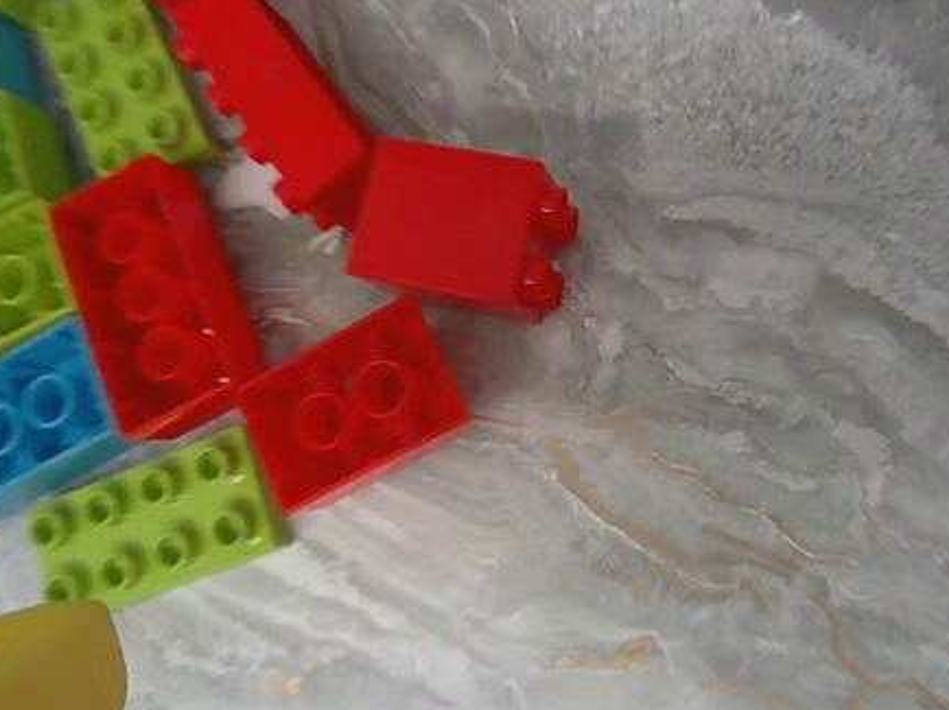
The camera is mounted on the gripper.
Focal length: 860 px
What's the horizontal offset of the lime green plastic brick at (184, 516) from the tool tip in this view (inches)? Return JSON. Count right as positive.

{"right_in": -3}

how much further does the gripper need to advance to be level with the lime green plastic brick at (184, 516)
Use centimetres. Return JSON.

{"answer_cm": 10}

